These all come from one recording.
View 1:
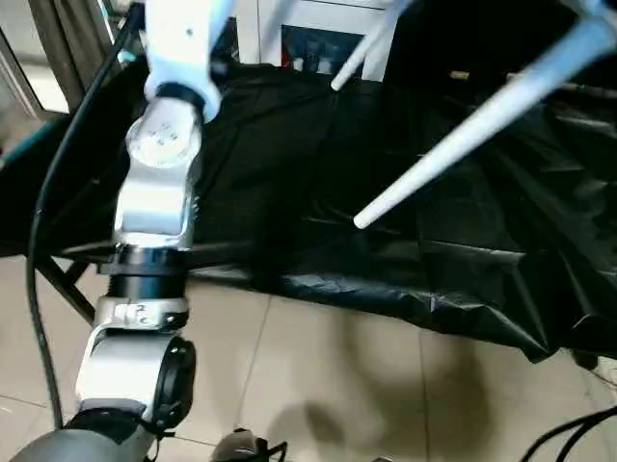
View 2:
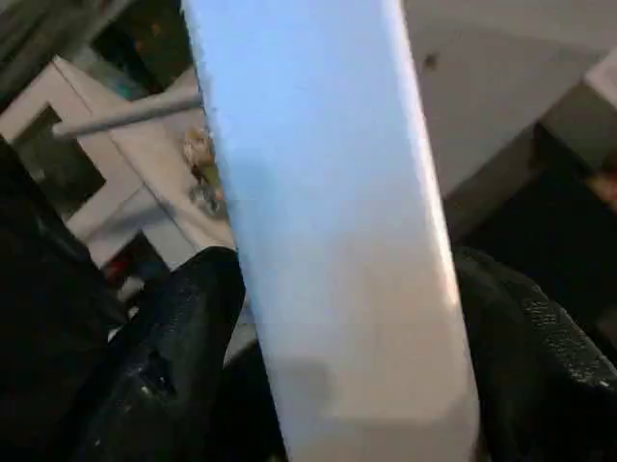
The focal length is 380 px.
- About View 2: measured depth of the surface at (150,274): 0.66 m.
